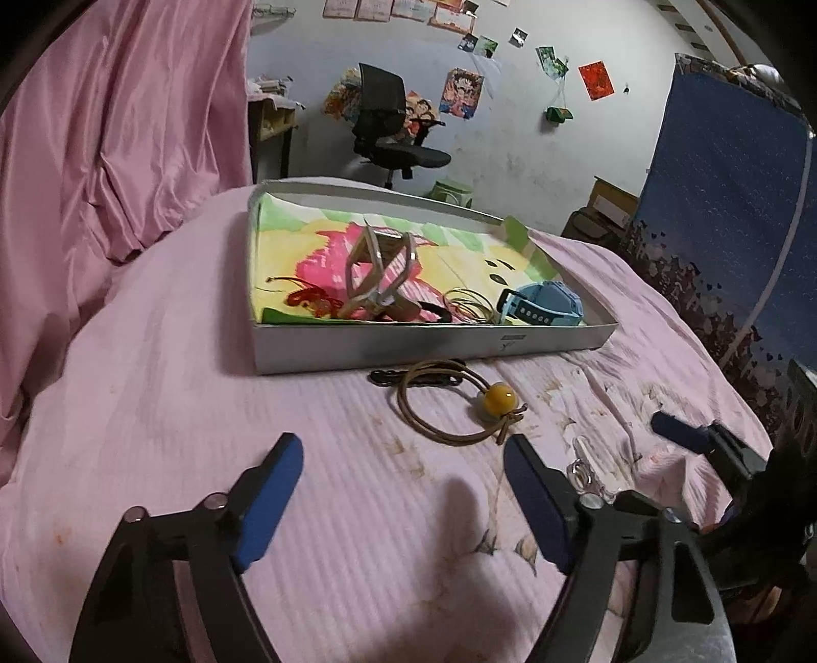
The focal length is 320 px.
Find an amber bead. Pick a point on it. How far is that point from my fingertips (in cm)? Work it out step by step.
Where the fingertips would meet: pixel (402, 437), depth ≈ 13.1 cm
Amber bead: pixel (498, 397), depth ≈ 16.1 cm
Ahead = object depth - fingertip depth = 16.1 - 13.1 = 3.0 cm
Right of the fingertips ≈ 5.1 cm
Down from the fingertips ≈ -1.3 cm
Total distance = sqrt(ahead^2 + right^2 + down^2) = sqrt(3.0^2 + 5.1^2 + (-1.3)^2) = 6.1 cm
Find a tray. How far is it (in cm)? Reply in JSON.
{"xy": [434, 347], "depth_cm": 18.4}
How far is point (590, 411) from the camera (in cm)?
20.7
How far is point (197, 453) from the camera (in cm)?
10.5
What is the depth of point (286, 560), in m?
0.083
